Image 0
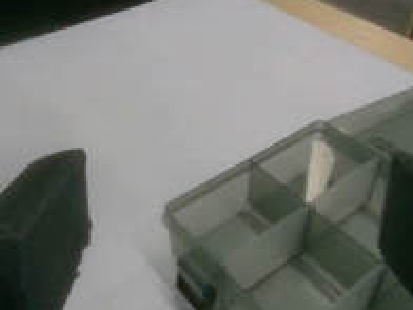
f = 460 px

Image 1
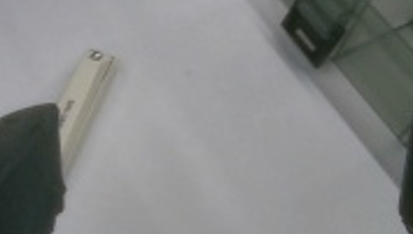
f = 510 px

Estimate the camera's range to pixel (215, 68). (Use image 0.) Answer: 442 mm
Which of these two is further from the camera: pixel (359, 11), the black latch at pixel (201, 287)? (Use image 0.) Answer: pixel (359, 11)
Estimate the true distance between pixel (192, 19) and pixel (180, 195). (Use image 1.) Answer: 86 mm
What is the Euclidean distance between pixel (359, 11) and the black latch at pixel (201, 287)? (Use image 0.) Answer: 2133 mm
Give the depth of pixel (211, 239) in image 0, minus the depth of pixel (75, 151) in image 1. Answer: 95 mm
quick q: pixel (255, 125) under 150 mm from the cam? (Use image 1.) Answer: nope
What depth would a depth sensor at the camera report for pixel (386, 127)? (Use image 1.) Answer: 220 mm
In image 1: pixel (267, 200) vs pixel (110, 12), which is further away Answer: pixel (110, 12)
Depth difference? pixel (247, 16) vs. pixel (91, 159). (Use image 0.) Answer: 182 mm
